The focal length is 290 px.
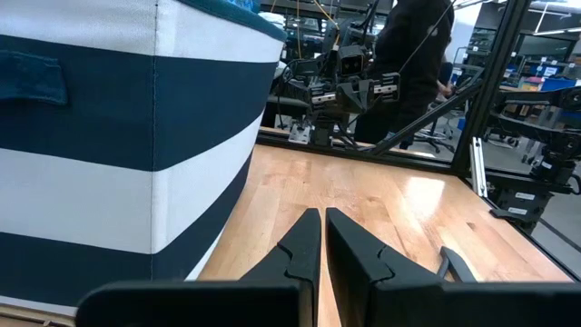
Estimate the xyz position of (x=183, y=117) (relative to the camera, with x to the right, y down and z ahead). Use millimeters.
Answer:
(-60, -27, 162)

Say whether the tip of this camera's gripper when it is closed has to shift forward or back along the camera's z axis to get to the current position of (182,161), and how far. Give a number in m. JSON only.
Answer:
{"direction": "forward", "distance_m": 0.067}

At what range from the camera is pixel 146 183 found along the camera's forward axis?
0.16m

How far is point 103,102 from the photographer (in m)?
0.14

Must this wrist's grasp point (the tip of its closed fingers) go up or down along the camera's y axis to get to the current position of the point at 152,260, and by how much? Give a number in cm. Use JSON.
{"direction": "down", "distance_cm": 4.0}

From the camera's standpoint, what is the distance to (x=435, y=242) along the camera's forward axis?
1.470 ft

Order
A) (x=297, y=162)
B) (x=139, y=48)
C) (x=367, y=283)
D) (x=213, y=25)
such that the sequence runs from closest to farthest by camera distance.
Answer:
(x=367, y=283) < (x=139, y=48) < (x=213, y=25) < (x=297, y=162)

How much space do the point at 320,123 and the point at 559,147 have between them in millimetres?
604

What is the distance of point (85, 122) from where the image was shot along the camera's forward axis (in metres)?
0.15

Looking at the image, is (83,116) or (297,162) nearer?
(83,116)

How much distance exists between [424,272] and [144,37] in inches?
5.45

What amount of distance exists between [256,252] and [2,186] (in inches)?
9.77

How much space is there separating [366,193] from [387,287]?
0.55 metres

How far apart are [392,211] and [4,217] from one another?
0.50 m

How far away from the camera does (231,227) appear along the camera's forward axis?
0.41 metres

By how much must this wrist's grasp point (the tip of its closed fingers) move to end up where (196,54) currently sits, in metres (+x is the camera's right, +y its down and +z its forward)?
(-0.060, -0.077, 0.042)

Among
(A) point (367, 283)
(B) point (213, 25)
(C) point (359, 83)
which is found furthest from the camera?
(C) point (359, 83)

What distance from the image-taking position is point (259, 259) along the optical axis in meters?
0.36

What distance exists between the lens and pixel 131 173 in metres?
0.16

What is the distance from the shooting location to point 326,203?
519 mm

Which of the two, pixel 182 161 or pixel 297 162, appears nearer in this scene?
pixel 182 161

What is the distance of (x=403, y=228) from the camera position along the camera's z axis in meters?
0.48

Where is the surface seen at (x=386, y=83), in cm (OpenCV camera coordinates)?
(19.4, -17.2, 60.8)

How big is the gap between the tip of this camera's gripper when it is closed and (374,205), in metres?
0.46

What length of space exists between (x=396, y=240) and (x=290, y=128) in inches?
20.13

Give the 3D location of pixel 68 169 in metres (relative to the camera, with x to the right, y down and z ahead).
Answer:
(-0.126, 0.002, 0.163)

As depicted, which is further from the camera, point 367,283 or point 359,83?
point 359,83
